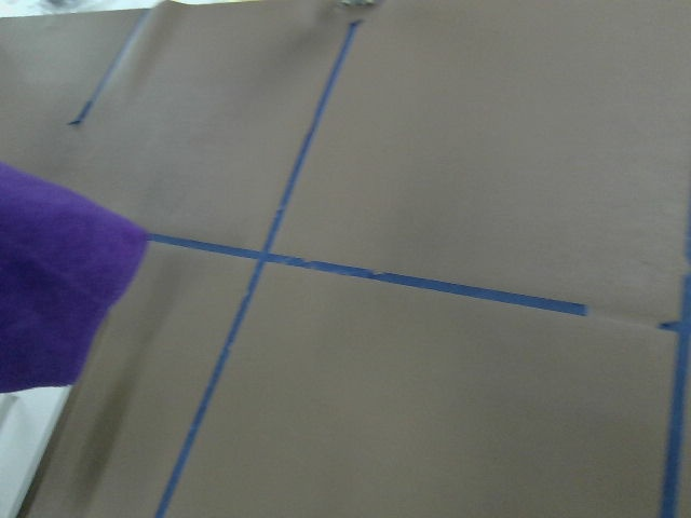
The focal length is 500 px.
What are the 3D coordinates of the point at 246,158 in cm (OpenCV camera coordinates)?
(-12.4, -12.3, 61.6)

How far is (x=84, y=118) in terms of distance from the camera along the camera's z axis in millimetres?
755

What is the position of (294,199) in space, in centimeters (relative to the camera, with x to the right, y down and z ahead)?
(-6.0, -6.6, 56.6)

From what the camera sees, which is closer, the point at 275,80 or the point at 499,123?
the point at 499,123

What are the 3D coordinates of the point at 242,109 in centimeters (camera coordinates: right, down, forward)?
(-13.7, -19.4, 65.6)

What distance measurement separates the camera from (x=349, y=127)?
58.6cm

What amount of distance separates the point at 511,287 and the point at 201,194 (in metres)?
0.380

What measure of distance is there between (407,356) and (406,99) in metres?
0.301

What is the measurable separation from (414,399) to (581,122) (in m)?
0.318

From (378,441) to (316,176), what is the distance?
0.295 m

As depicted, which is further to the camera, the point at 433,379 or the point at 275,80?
the point at 275,80

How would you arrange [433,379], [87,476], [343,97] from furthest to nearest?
1. [343,97]
2. [87,476]
3. [433,379]

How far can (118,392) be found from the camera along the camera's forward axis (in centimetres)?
52.7

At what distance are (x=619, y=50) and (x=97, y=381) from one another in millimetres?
655

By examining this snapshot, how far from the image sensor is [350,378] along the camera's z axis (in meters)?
0.457

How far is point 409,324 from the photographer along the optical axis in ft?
1.515

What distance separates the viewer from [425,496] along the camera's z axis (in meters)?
0.397

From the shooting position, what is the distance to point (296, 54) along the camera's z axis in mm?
669

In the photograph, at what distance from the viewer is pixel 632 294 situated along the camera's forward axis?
414 mm

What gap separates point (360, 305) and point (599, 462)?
23.4cm

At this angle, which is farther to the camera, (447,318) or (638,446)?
(447,318)

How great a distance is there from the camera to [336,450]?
43.3 centimetres

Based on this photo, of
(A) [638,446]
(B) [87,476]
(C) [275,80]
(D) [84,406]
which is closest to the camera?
(A) [638,446]
